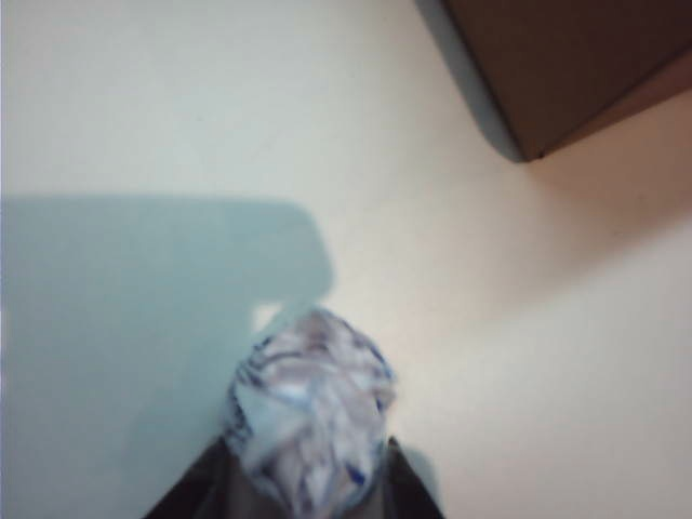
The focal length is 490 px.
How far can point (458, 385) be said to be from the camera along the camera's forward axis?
0.118 meters

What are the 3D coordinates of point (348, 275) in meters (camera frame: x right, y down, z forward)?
(-0.002, 0.003, 0.118)

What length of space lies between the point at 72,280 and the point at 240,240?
0.038 m

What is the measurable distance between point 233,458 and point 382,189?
0.226ft

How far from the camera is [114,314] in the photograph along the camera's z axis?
0.111 meters

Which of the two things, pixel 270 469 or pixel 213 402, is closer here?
pixel 270 469

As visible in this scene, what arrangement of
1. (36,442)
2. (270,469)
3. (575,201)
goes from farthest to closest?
(575,201)
(36,442)
(270,469)

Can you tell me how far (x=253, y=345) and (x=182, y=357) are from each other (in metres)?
0.016

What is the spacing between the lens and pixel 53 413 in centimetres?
10.7

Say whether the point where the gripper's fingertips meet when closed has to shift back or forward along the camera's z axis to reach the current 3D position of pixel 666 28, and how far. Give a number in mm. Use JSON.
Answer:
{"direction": "back", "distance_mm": 23}

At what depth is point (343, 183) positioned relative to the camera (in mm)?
120

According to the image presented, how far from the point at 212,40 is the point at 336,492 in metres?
0.105

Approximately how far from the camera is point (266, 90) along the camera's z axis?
0.121m

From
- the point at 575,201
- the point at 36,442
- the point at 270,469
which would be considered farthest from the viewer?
the point at 575,201

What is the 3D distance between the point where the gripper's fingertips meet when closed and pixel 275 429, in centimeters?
1.2

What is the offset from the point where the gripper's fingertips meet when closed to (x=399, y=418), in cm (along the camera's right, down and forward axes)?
(2.0, -0.1, 2.1)

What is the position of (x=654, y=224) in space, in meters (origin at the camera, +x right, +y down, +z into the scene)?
(0.078, -0.010, 0.129)

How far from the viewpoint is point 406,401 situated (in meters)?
0.116

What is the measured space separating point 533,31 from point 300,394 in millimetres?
85

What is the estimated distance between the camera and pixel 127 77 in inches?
4.61

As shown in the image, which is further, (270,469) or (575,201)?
(575,201)

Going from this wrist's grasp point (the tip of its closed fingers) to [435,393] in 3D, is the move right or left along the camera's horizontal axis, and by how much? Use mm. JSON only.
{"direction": "right", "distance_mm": 28}

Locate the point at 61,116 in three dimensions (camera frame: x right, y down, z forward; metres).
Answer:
(-0.068, -0.034, 0.114)

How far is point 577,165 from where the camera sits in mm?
128

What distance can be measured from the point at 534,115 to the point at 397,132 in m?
0.032

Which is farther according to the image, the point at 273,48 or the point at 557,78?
the point at 273,48

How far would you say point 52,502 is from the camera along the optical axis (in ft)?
0.346
